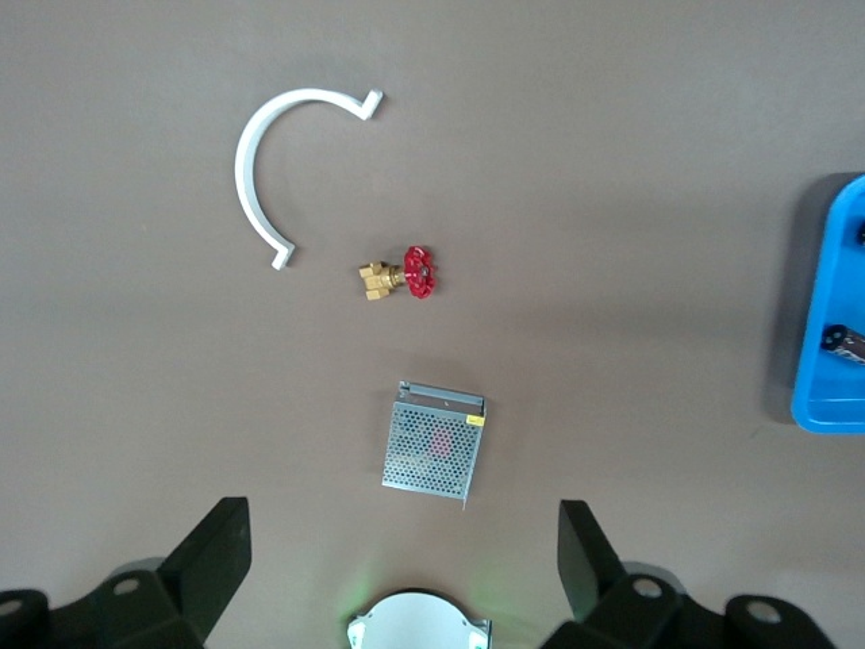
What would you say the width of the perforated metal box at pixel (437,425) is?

0.099 metres

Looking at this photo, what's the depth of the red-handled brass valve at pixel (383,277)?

0.527 metres

